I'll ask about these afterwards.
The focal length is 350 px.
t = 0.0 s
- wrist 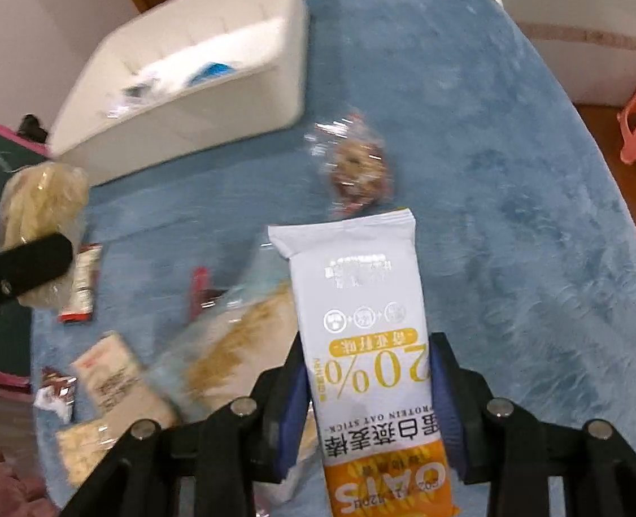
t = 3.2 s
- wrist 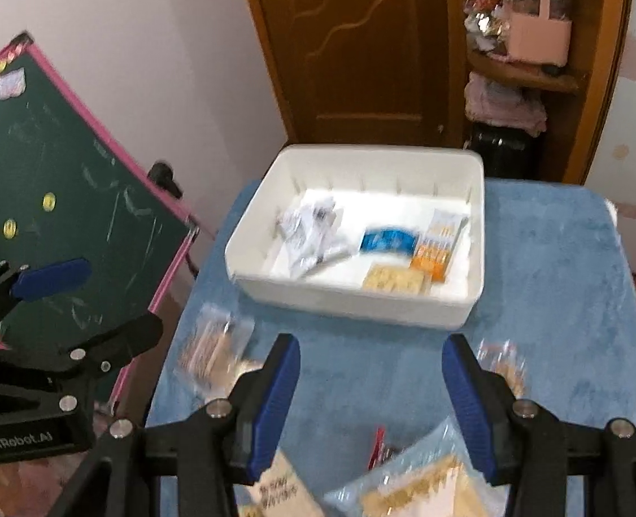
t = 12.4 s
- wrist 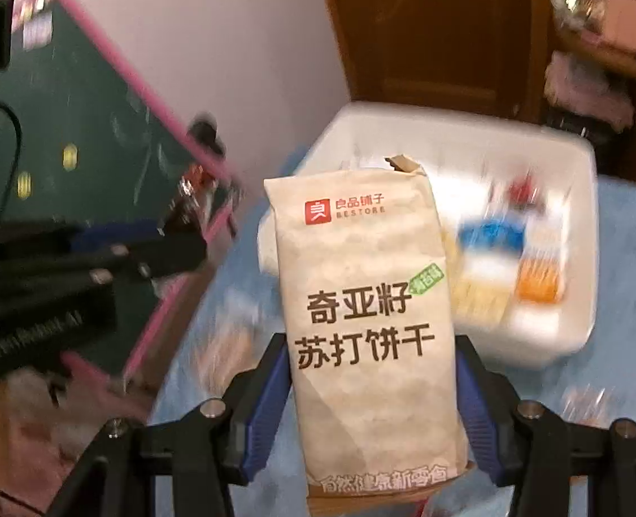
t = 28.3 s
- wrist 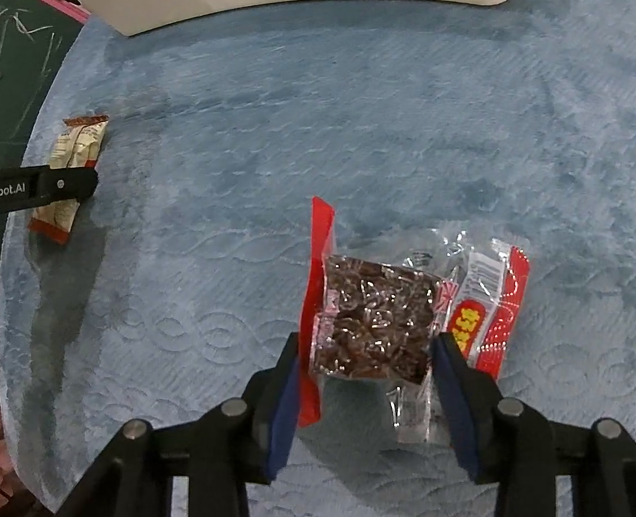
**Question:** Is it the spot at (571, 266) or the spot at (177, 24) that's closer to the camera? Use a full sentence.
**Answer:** Between the spot at (177, 24) and the spot at (571, 266), the nearer to the camera turns out to be the spot at (571, 266).

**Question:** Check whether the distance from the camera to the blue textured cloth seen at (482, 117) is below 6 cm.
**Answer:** no

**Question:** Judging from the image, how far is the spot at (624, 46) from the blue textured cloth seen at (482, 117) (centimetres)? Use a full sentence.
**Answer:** The spot at (624, 46) and the blue textured cloth seen at (482, 117) are 13.1 cm apart.

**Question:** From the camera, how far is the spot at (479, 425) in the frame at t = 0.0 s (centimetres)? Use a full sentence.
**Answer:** The distance from the camera to the spot at (479, 425) in the frame at t = 0.0 s comes out to 6.7 cm.

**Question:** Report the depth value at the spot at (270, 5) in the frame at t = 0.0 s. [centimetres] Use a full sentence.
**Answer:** Judging by eye, the spot at (270, 5) in the frame at t = 0.0 s is 37.4 cm from the camera.

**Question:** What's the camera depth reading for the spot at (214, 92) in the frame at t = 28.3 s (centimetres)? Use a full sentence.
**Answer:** The camera is separated from the spot at (214, 92) in the frame at t = 28.3 s by 17.2 cm.

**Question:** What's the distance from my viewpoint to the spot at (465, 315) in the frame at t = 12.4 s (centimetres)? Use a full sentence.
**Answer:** From where the picture was taken, the spot at (465, 315) in the frame at t = 12.4 s is about 28.8 cm away.

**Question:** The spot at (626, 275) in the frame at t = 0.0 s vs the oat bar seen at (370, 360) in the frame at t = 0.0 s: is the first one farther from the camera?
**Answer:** yes

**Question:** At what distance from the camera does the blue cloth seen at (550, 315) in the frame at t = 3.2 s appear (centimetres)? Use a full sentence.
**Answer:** The blue cloth seen at (550, 315) in the frame at t = 3.2 s appears at a camera distance of 36.0 cm.

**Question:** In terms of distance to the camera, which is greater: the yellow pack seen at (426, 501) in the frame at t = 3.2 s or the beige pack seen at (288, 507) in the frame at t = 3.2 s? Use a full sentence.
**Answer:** From the camera's viewpoint, the farther of the yellow pack seen at (426, 501) in the frame at t = 3.2 s and the beige pack seen at (288, 507) in the frame at t = 3.2 s is the beige pack.

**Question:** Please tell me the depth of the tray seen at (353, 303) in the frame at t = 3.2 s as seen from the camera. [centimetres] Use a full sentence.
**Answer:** The distance from the camera to the tray seen at (353, 303) in the frame at t = 3.2 s comes out to 39.3 cm.

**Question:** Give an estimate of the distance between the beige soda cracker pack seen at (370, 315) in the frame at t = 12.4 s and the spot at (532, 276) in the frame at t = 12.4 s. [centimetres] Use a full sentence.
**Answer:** The estimated distance from the spot at (532, 276) in the frame at t = 12.4 s to the beige soda cracker pack seen at (370, 315) in the frame at t = 12.4 s is 26.8 cm.

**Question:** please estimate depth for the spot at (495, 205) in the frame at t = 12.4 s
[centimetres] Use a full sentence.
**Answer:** The z-distance from the camera to the spot at (495, 205) in the frame at t = 12.4 s is 37.8 cm.

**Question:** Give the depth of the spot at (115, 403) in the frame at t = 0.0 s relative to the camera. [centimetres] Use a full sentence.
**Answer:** Relative to the camera, the spot at (115, 403) in the frame at t = 0.0 s sits at a depth of 23.8 cm.

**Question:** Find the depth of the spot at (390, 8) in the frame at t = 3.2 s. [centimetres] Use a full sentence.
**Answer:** The image puts the spot at (390, 8) in the frame at t = 3.2 s at a depth of 110.5 cm.

